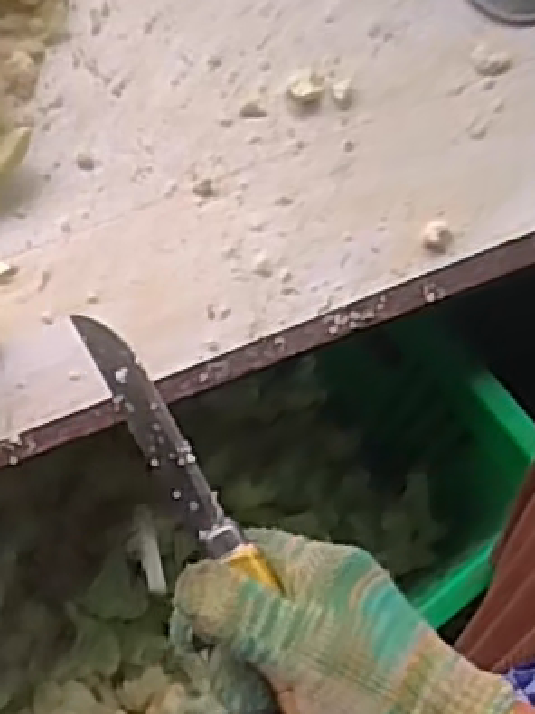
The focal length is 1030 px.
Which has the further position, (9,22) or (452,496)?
(452,496)

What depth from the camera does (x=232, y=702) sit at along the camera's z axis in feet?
1.15

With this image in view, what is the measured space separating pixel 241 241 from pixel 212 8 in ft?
0.41

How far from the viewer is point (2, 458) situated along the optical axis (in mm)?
488

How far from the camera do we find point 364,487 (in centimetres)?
74.6

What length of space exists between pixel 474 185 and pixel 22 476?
35.1 centimetres

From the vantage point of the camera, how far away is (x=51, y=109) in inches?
21.37

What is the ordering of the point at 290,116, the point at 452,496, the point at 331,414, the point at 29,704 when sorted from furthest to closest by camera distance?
the point at 331,414 > the point at 452,496 > the point at 29,704 > the point at 290,116

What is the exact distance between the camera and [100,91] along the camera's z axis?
1.801 ft

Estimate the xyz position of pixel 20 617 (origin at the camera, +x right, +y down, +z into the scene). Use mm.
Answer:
(-164, 171, 654)

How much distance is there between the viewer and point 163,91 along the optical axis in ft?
1.81

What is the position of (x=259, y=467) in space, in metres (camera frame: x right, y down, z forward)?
(-0.006, 0.076, 0.703)

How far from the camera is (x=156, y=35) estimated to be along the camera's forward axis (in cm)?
56.1

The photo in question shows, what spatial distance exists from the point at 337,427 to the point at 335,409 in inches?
0.53

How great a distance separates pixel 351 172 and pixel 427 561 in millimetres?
306

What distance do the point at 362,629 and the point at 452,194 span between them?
0.28 m

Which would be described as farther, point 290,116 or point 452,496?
point 452,496

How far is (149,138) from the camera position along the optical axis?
1.784 ft

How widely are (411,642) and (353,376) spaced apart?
0.42 metres

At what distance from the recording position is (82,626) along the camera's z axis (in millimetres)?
652

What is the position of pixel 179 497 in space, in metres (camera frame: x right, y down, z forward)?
(-0.032, 0.052, 0.373)

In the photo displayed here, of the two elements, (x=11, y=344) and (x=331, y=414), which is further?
(x=331, y=414)

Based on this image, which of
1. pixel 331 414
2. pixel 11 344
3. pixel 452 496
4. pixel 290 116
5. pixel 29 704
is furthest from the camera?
pixel 331 414
